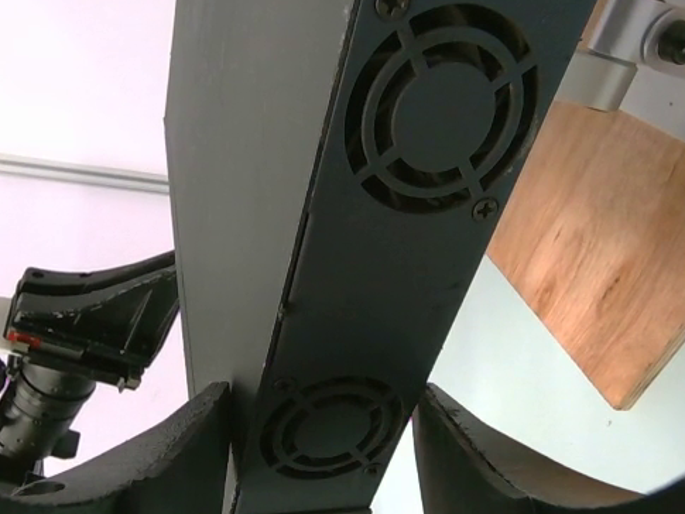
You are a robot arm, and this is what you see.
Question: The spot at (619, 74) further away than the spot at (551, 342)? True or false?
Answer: False

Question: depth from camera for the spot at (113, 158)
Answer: 102.4cm

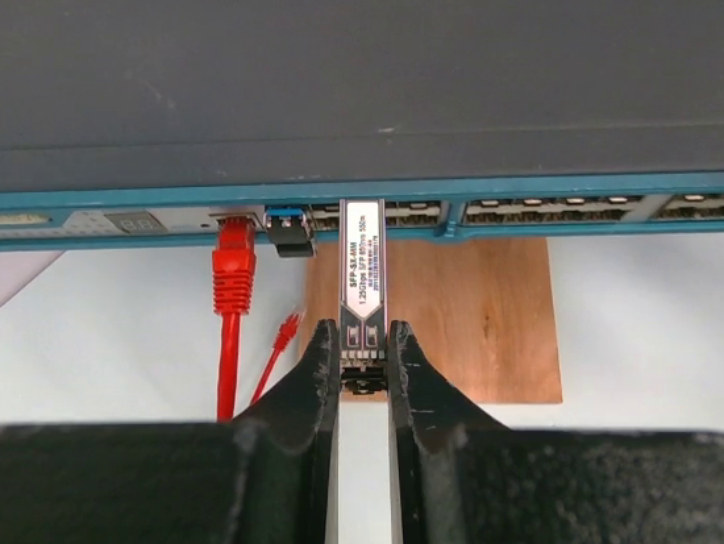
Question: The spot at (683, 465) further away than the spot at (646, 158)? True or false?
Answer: False

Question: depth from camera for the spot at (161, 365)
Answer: 46.1cm

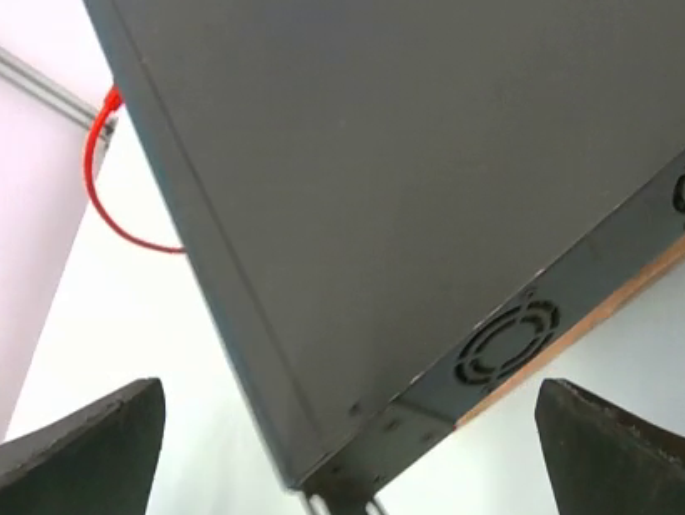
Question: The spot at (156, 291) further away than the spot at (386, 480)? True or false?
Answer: True

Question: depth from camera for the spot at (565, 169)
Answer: 18.3cm

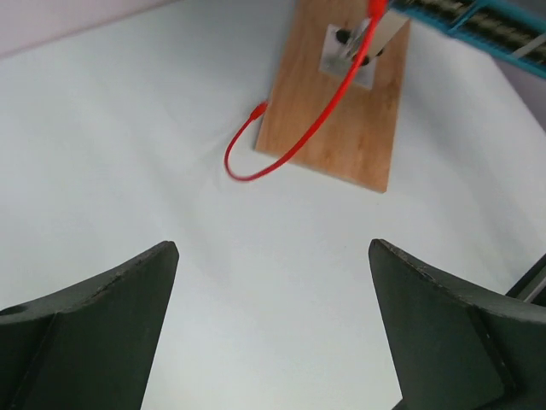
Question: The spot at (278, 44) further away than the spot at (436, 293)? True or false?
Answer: True

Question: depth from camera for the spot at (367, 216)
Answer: 52.5cm

